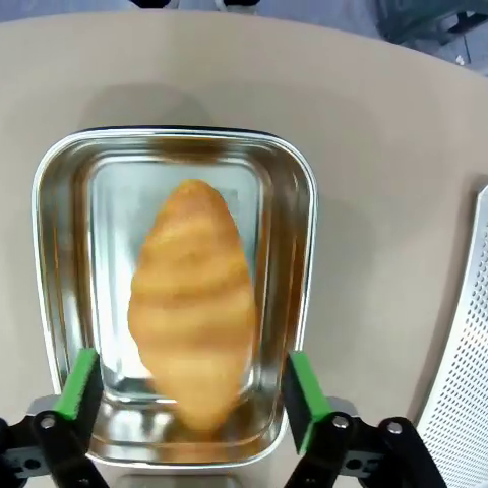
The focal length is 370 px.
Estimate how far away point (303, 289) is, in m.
0.167
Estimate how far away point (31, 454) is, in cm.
8.0
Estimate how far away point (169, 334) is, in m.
0.177
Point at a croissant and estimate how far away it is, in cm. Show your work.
Pixel: (193, 299)
Opposite edges: (128, 324), (253, 292)
Size in pixels = √((253 - 128)² + (324 - 292)²) = 129 px
Real size ≈ 6.6 cm
Distance from the camera = focal length × real size / size in pixels = 370 × 6.6 / 129 = 18.9 cm
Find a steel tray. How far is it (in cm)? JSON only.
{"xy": [64, 306], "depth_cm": 18.7}
